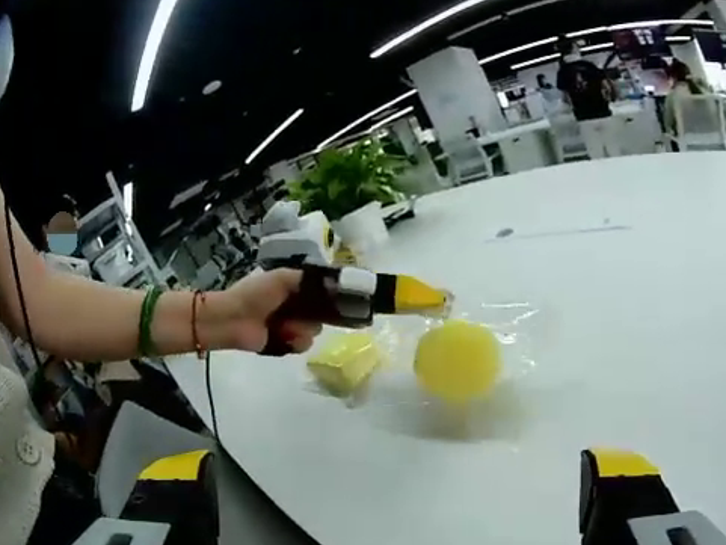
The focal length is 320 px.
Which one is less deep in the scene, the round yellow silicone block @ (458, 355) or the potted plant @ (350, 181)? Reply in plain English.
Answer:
Between the round yellow silicone block @ (458, 355) and the potted plant @ (350, 181), the lens is nearest to the round yellow silicone block.
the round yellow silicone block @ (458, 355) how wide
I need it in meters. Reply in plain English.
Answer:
The round yellow silicone block @ (458, 355) measures 0.076 m across.
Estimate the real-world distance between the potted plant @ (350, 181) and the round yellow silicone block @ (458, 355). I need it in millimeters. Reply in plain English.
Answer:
Measured point to point, the potted plant @ (350, 181) and the round yellow silicone block @ (458, 355) are 685 mm apart.
